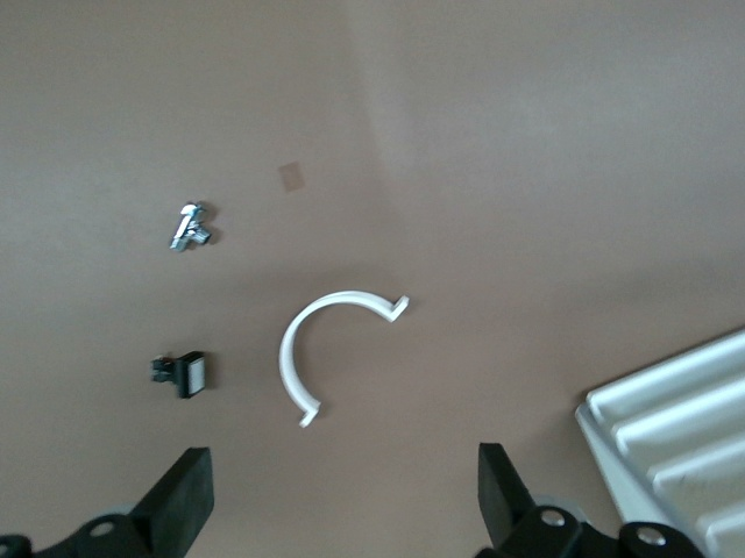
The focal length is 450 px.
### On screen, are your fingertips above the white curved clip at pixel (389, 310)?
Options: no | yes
no

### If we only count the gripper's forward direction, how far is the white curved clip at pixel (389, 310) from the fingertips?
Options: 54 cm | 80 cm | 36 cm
36 cm

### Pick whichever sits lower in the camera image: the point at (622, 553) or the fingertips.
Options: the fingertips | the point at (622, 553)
the point at (622, 553)

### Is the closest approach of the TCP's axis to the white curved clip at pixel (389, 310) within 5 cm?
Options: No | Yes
Yes

